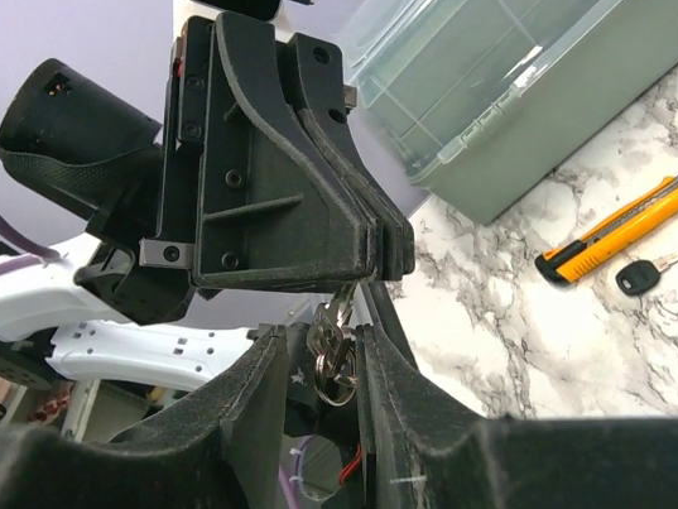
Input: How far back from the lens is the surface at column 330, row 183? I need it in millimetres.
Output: 133
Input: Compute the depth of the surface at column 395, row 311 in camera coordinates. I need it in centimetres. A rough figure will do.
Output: 57
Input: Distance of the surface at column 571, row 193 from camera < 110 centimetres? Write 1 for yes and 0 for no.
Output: 1
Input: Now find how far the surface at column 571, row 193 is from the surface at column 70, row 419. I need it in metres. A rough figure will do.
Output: 2.53
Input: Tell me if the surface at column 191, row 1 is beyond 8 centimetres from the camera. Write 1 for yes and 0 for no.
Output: 1
